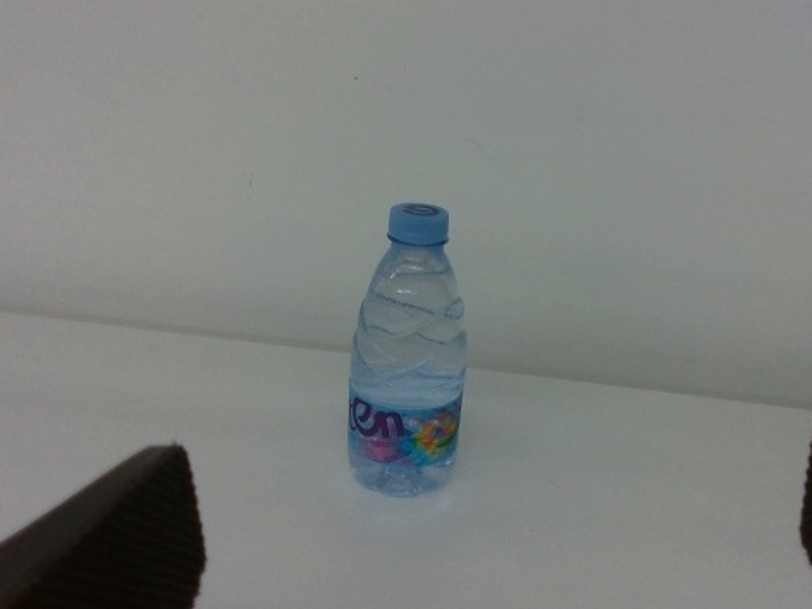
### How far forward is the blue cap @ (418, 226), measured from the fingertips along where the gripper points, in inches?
11.1 in

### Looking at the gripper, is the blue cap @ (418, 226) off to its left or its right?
left

